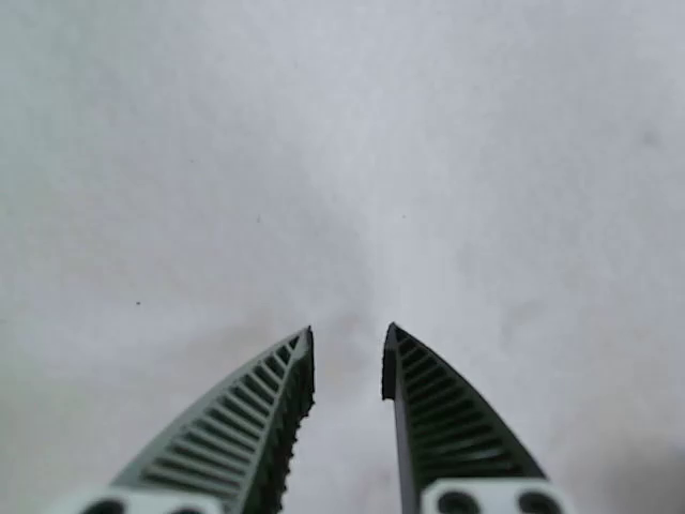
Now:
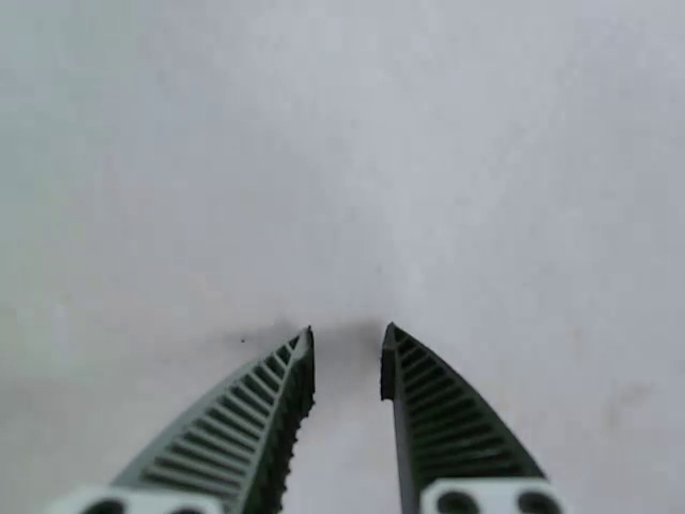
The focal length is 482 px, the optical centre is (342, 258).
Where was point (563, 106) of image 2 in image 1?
[424, 35]
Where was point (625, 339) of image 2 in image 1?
[517, 257]
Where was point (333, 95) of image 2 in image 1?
[195, 54]
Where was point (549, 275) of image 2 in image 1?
[433, 204]
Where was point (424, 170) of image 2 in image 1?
[296, 117]
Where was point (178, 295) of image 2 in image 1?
[77, 265]
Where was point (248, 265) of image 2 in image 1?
[140, 228]
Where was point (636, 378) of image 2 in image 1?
[533, 293]
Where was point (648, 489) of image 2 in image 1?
[562, 400]
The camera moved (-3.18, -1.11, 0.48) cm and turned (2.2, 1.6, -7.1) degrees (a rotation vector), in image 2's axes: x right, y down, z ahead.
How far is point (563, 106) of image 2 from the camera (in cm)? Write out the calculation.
Same point in image 1: (424, 35)
Lens distortion: small
Without the rotation = (424, 35) rotated by (-2.2, -1.6, 7.1) degrees = (434, 69)
Parallax in x = 434 − 563 = -129 px
Pixels from centre = 434 − 342 = 92 px
Depth = (focal length × move right − pixels from centre × move ahead) ÷ parallax = (482 × (-3.18) − 92 × 0.48) ÷ (-129) = (-1532.76 − 44.16) ÷ (-129) = -1576.92 ÷ (-129) = 12.2 cm
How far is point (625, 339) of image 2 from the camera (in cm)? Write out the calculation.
Same point in image 1: (517, 257)
Lens distortion: small
Without the rotation = (517, 257) rotated by (-2.2, -1.6, 7.1) degrees = (500, 296)
Parallax in x = 500 − 625 = -125 px
Pixels from centre = 500 − 342 = 158 px
Depth = (focal length × move right − pixels from centre × move ahead) ÷ parallax = (482 × (-3.18) − 158 × 0.48) ÷ (-125) = (-1532.76 − 75.84) ÷ (-125) = -1608.6 ÷ (-125) = 12.9 cm
